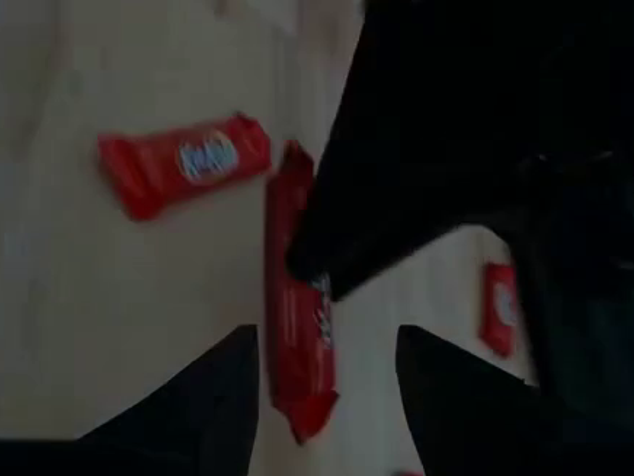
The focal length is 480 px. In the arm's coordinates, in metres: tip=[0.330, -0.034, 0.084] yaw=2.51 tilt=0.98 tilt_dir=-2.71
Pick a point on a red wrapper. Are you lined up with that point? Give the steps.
Red wrapper: pixel (169, 166)
Going straight down, the gripper lands at: (163, 403)
Offset right in the picture ≈ -0.015 m
Offset up in the picture ≈ 0.097 m
Picture right, in the arm's axes = (cos(yaw), sin(yaw)) = (cos(2.51), sin(2.51)) = (-0.807, 0.590)
Picture up, in the arm's axes = (-sin(yaw), cos(yaw)) = (-0.590, -0.807)
Move = offset right × picture right + offset up × picture up = -0.015 × (-0.807, 0.590) + 0.097 × (-0.590, -0.807) = (-0.045, -0.087) m
Target = tip + move = (0.330, -0.034) + (-0.045, -0.087) = (0.285, -0.121) m
Distance to move = √((-0.045)² + (-0.087)²) = 0.098 m
Lined up (within 0.02 m)? 0.098 ≥ 0.02, so no
